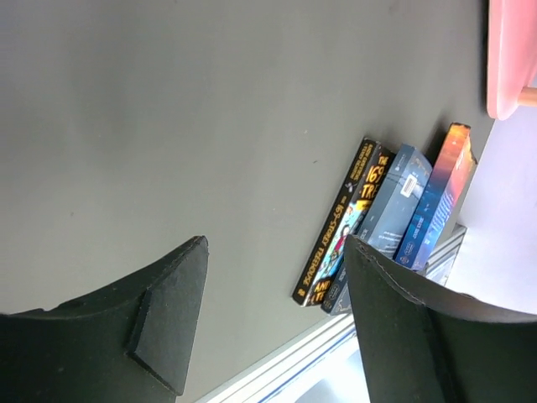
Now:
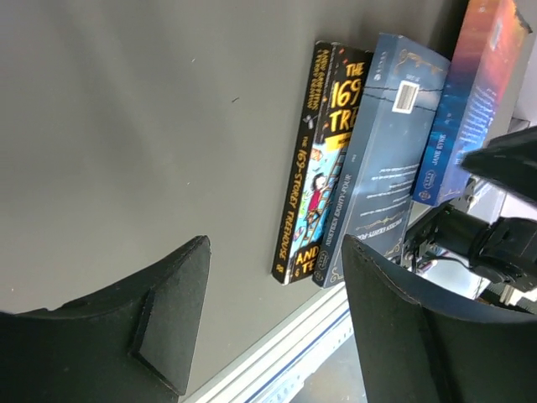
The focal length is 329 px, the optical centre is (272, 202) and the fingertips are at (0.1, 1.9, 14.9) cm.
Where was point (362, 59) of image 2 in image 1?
[388, 155]
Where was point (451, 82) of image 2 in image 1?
[431, 183]
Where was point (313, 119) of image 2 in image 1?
[353, 186]
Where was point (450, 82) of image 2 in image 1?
[430, 183]
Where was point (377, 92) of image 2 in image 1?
[395, 178]
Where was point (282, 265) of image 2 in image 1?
[304, 290]
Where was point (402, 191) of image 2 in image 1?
[390, 252]
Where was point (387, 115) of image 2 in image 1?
[397, 194]
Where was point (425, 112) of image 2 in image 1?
[415, 199]
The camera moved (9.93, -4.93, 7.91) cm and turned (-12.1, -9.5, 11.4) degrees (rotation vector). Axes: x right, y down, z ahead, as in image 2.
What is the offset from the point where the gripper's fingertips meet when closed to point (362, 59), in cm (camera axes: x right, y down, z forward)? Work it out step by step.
Same point in image 1: (388, 155)
Lens distortion: small
Without the rotation = (388, 155) rotated by (12.1, 9.5, -11.4) degrees = (443, 42)
Shift in x = 443 − 362 = 81 px
Pixels from centre = 443 − 272 = 171 px
Depth = (focal length × move right − pixels from centre × move ahead) ÷ shift = (329 × 9.93 − 171 × 7.91) ÷ 81 = (3266.97 − 1352.61) ÷ 81 = 1914.36 ÷ 81 = 23.6 cm
Right of the camera = (x − centre x) × depth ÷ focal length = (362 − 272) × 23.6 ÷ 329 = 6.5 cm
Down from the camera = (y − centre y) × depth ÷ focal length = (59 − 202) × 23.6 ÷ 329 = -10.3 cm
Offset = (right, down, depth) − fingertips = (6.5, -10.3, 23.6) − (0.1, 1.9, 14.9) = (6.4, -12.2, 8.7) cm
Between the fingers? no
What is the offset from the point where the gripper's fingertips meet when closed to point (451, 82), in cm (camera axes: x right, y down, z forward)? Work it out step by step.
Same point in image 1: (431, 183)
Lens distortion: small
Without the rotation = (431, 183) rotated by (12.1, 9.5, -11.4) degrees = (499, 63)
Shift in x = 499 − 451 = 48 px
Pixels from centre = 499 − 272 = 227 px
Depth = (focal length × move right − pixels from centre × move ahead) ÷ shift = (329 × 9.93 − 227 × 7.91) ÷ 48 = (3266.97 − 1795.57) ÷ 48 = 1471.4 ÷ 48 = 30.7 cm
Right of the camera ≈ 17.0 cm
Down from the camera ≈ -11.2 cm
Offset = (right, down, depth) − fingertips = (17.0, -11.2, 30.7) − (0.1, 1.9, 14.9) = (16.9, -13.1, 15.8) cm
Between the fingers? no
